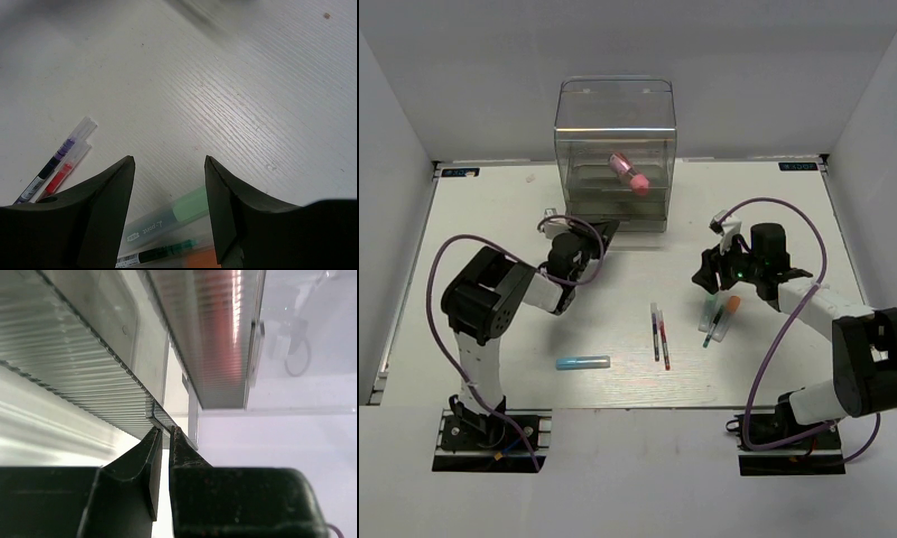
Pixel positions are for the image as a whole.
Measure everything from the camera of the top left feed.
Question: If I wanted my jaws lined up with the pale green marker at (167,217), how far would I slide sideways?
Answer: Left: 4 mm

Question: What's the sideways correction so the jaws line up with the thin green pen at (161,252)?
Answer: Left: 10 mm

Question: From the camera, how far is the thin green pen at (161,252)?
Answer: Approx. 206 mm

